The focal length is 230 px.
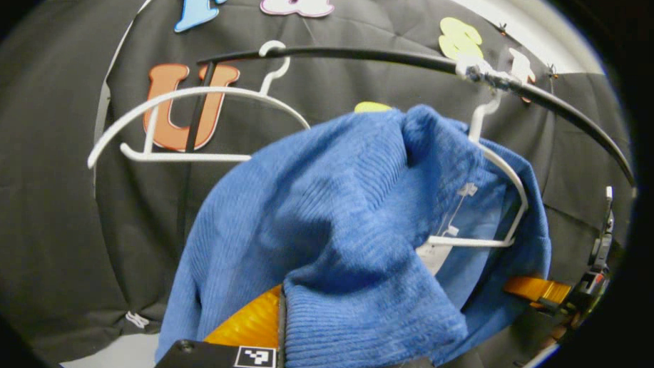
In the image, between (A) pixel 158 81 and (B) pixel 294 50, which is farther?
(A) pixel 158 81

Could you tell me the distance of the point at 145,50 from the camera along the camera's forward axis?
397mm

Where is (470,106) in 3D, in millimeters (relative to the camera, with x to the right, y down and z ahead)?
(412, -241, 506)

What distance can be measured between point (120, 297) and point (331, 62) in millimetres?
1158

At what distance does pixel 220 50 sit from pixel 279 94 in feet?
0.781

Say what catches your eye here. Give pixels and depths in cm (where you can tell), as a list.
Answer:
- black cloth wall (53, 212)
- dark rail (381, 59): 17.3 cm
- empty white hanger (180, 123)

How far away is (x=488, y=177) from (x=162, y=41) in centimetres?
83.5

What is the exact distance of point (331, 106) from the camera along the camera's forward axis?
0.508 meters

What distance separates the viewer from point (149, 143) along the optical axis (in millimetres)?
147

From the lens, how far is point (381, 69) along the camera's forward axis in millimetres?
494

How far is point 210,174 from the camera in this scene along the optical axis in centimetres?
50.3

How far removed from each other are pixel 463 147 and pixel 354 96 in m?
0.419

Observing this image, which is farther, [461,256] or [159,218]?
[159,218]

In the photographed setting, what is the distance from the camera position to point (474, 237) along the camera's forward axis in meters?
0.181

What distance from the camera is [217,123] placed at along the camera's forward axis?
0.490 meters

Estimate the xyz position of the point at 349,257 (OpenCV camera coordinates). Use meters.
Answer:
(0.011, 0.039, 0.102)

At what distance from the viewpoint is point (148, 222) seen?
1.710 feet

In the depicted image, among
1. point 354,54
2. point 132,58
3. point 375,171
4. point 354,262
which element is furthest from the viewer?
point 132,58
